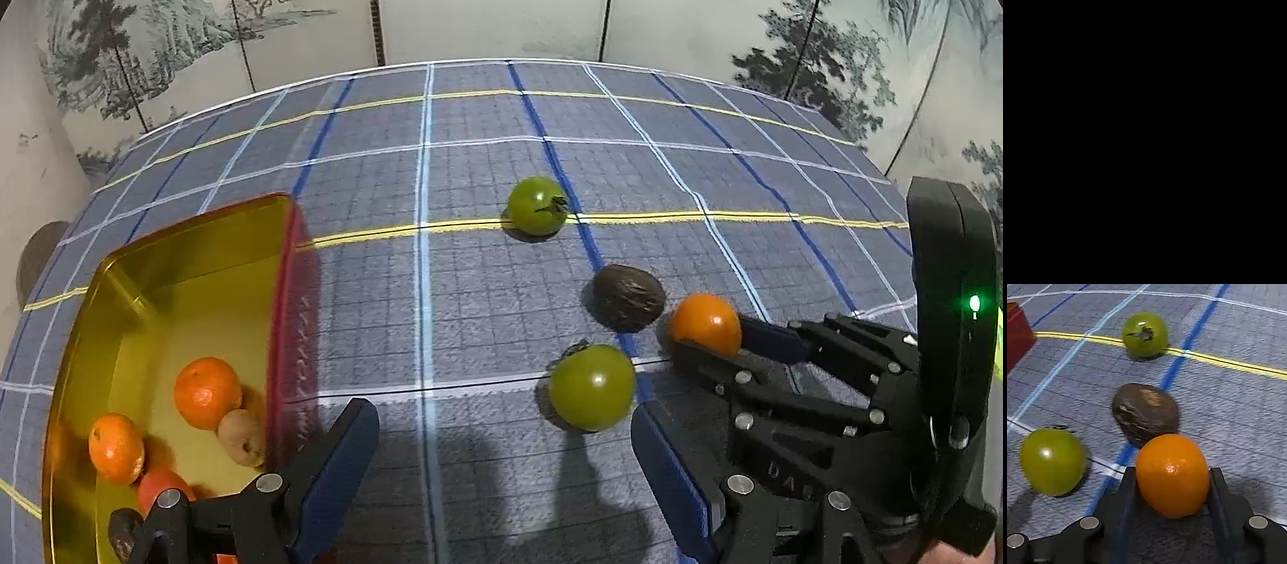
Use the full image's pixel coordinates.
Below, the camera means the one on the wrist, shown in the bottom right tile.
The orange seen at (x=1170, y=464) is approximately 32 mm in width.
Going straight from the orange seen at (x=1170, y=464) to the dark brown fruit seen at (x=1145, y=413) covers 36 mm.
